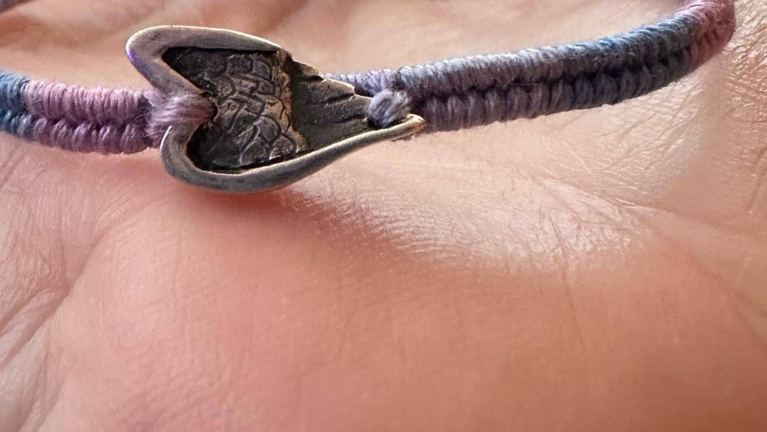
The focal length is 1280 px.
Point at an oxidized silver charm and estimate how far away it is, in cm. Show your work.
Location: (254, 111)
Edges: (131, 58), (412, 135)
Apparent size = √((412 - 131)² + (135 - 58)²) = 291 px
Physical size ≈ 2.4 cm
Depth = focal length × physical size / apparent size = 1280 × 2.4 / 291 = 10.6 cm
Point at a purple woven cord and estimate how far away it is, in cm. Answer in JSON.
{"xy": [387, 90], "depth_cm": 10.5}
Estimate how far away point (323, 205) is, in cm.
10.6
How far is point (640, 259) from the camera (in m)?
0.105
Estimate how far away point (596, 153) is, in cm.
11.7
